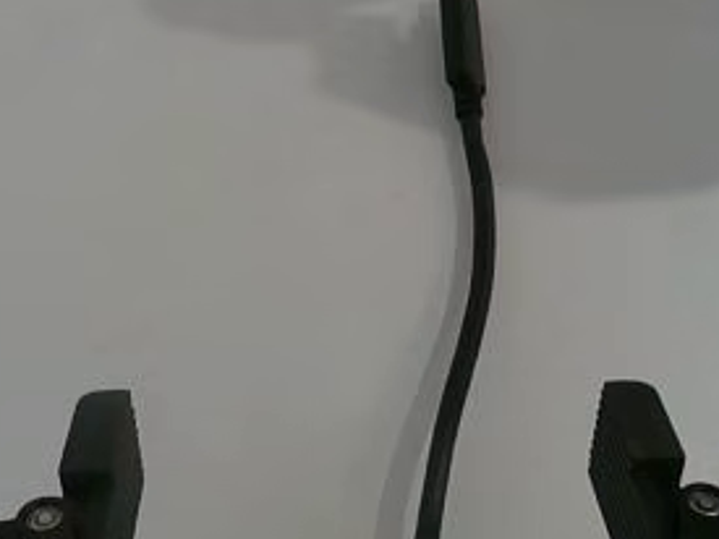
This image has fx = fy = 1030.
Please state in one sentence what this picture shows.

The picture shows a black cable on a light grey surface, with the two open fingers of a gripper visible near the bottom corners.

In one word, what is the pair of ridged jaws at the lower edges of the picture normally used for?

Gripping

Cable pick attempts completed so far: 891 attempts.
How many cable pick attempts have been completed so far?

A total of 891 attempts have been completed so far.

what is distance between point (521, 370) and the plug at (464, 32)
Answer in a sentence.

A string stretched from point (521, 370) to the plug at (464, 32) would measure 10 centimeters.

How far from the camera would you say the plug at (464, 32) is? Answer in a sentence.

Relative to the camera, the plug at (464, 32) sits at a depth of 30 centimeters.

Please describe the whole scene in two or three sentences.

A black cable runs from the top of the view to the bottom, with a thicker connector-like end at the top, against a plain pale grey surface. Two dark, ridged gripper fingers stand apart at the lower left and lower right. Soft shadows fall across the surface, including one that follows the cable.

